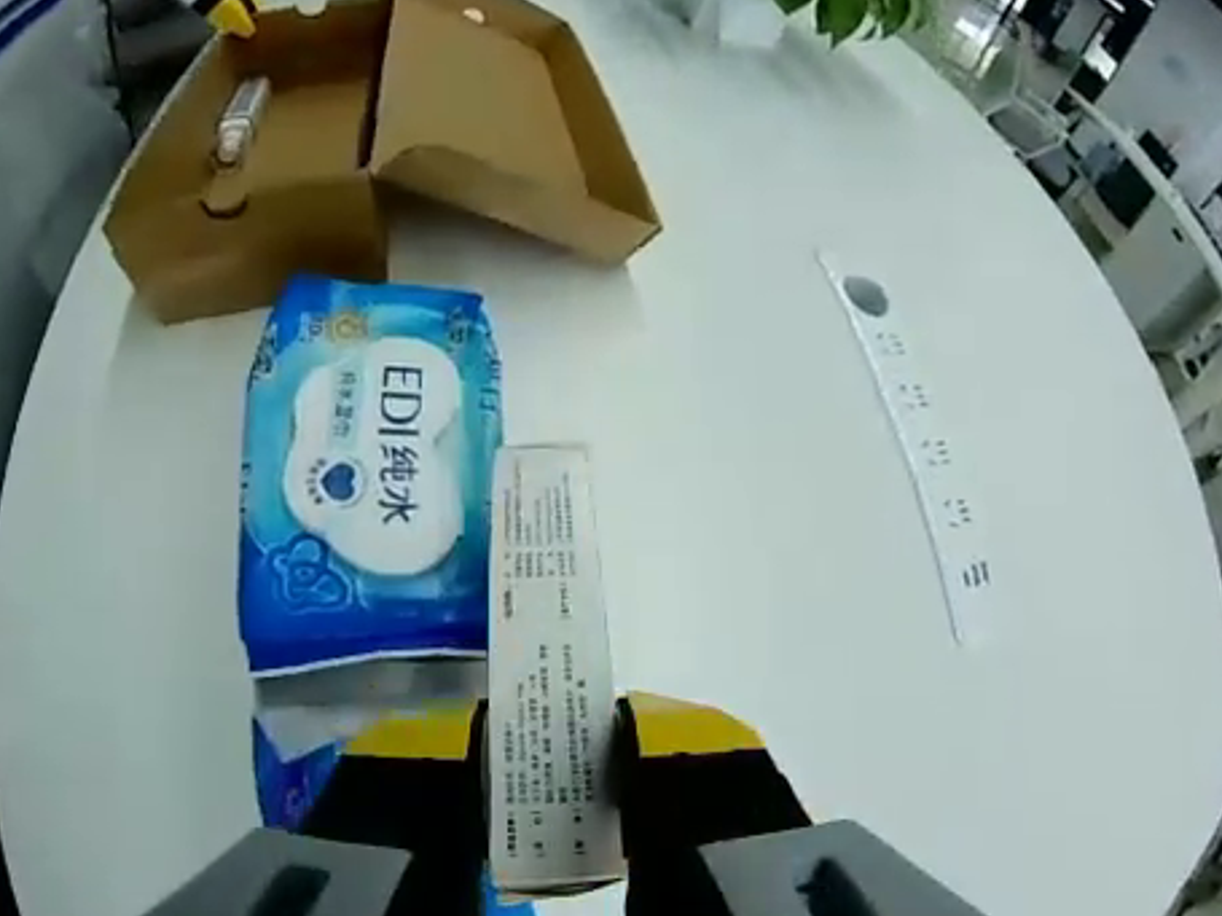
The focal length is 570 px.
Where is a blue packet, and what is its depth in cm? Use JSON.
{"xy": [374, 396], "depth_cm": 23.4}
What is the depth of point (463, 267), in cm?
32.4
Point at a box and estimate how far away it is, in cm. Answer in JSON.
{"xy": [546, 656], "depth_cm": 11.9}
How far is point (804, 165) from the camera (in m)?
0.427
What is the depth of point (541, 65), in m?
0.413
